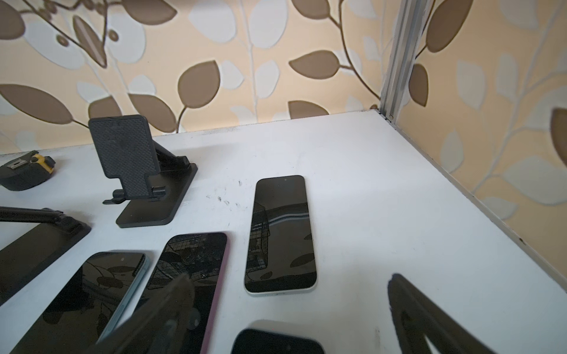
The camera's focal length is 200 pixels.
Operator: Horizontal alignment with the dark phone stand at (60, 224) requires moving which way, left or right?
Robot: Left.
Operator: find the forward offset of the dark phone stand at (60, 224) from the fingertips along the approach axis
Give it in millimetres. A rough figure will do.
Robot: 128 millimetres.
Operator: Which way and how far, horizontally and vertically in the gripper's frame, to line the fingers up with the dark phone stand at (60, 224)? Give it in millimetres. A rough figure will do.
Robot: Left: 276 millimetres, down: 74 millimetres.
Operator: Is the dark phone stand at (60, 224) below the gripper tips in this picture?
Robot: No.
